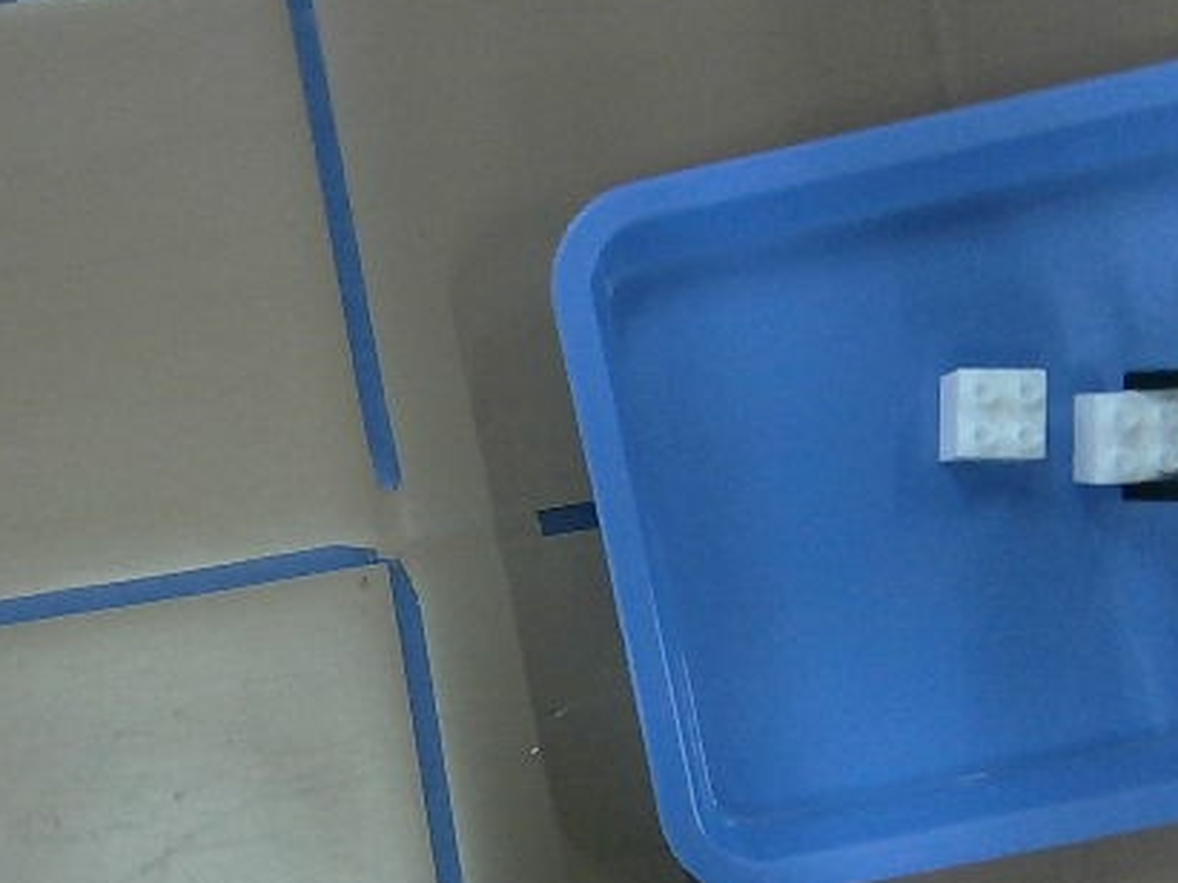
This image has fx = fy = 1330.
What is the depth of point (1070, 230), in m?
0.510
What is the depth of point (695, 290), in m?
0.513
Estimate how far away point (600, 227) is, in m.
0.477
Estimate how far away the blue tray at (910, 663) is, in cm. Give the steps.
Real span ~ 26.5 cm
Edge pixels: (917, 121), (1066, 840)
Span in pixels = sqrt((1066 - 917)**2 + (840 - 121)**2) = 734 px
Depth = focal length * real span / span in pixels = 1330 * 26.5 / 734 = 48.0 cm
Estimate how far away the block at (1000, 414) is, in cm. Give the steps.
Real span ~ 3.8 cm
Edge pixels: (941, 414), (1044, 414)
Span in pixels = 1044 - 941 = 103 px
Depth = focal length * real span / span in pixels = 1330 * 3.8 / 103 = 49.1 cm
